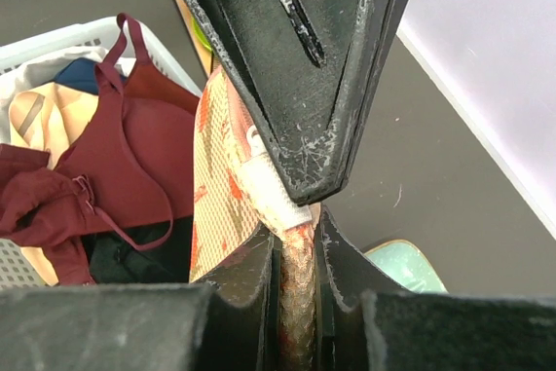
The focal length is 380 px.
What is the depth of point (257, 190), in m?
0.112
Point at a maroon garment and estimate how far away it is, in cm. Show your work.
Position in the image: (124, 175)
Edge pixels: (28, 245), (188, 92)
Size in pixels = √((188 − 28)² + (245 − 92)²) = 221 px
Actual size ≈ 19.5 cm
Depth = focal length × actual size ÷ size in pixels = 380 × 19.5 ÷ 221 = 33.5 cm
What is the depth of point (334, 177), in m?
0.099
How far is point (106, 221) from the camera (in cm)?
31.8
